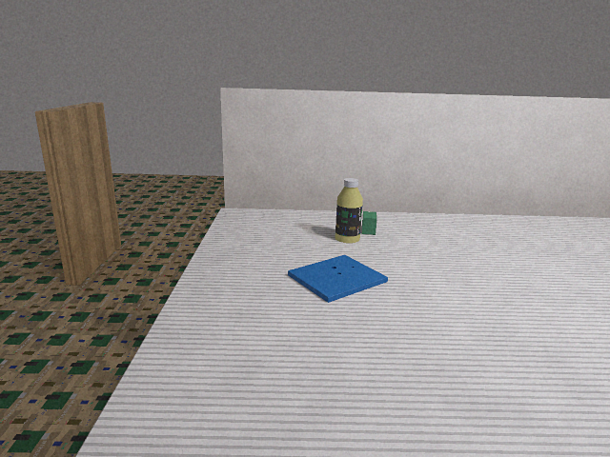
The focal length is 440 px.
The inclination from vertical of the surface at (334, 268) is 89 deg.
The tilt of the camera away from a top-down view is 70 deg.
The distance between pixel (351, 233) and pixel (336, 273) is 175mm.
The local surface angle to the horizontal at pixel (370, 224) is 90 deg.
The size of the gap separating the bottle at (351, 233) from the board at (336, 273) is 84mm.
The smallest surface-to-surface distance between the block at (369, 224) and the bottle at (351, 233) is 17mm.
